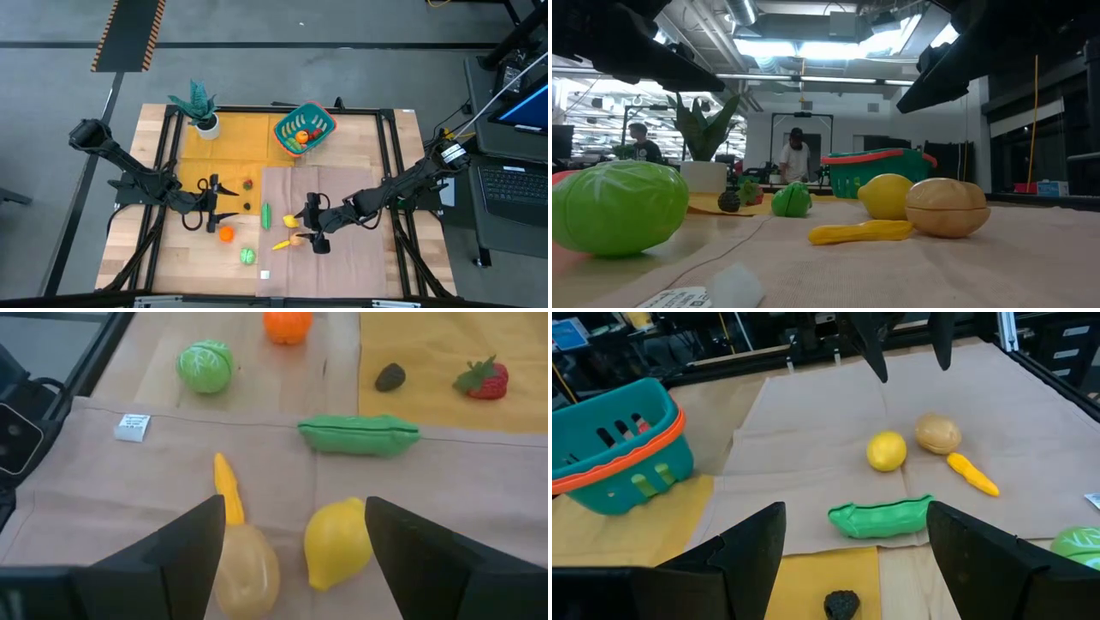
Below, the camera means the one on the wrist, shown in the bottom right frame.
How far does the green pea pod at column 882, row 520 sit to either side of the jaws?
0.035 m to the right

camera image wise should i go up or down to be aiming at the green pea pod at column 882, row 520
Down

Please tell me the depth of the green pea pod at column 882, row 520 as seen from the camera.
About 0.238 m

